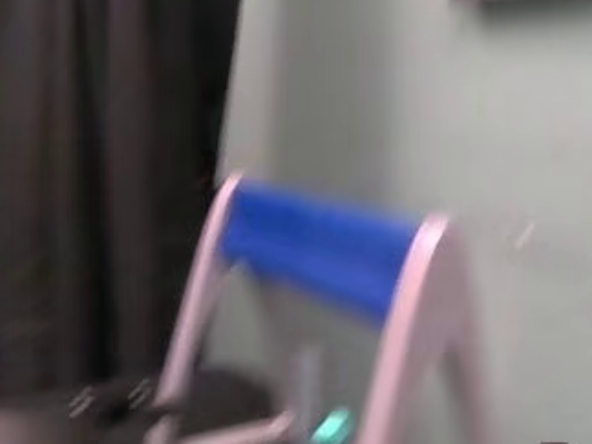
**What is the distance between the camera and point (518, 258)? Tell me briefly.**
Roughly 87.5 centimetres.

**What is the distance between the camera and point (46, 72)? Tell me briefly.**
Roughly 117.4 centimetres.

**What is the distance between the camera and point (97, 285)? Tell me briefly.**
Roughly 113.7 centimetres.

